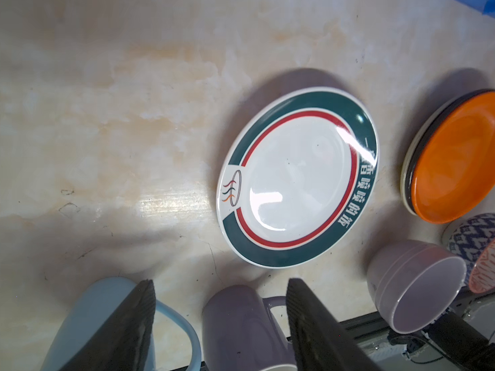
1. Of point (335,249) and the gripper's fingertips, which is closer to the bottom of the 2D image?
The gripper's fingertips.
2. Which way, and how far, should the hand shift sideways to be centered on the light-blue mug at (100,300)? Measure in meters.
0.098 m left.
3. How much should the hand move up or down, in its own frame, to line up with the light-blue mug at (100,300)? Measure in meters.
0.091 m down.
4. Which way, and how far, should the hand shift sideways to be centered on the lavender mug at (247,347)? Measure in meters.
0.028 m right.
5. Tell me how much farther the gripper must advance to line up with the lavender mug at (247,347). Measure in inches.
Approx. 2.1 in.
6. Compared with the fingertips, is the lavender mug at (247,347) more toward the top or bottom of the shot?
Bottom.
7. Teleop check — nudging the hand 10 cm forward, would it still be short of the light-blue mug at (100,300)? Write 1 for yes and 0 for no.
0
